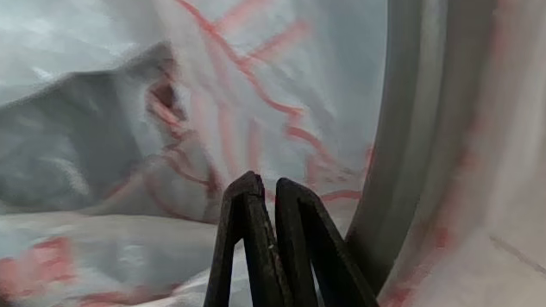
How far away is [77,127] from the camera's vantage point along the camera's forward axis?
235 millimetres

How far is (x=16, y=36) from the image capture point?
223 mm

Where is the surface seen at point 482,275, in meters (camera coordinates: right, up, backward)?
(0.140, -0.083, -0.377)

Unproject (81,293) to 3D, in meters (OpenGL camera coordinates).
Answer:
(-0.073, -0.053, -0.199)

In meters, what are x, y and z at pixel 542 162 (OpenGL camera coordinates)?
(0.158, -0.006, -0.340)

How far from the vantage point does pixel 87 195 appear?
0.23 metres

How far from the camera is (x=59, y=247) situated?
0.675ft

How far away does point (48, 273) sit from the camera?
0.675 ft

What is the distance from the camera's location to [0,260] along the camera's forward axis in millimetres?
214

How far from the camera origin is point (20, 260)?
8.30 inches

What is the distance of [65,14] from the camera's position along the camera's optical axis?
0.22 metres

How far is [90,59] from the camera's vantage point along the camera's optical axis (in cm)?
22.9

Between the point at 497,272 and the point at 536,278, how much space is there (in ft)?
0.08
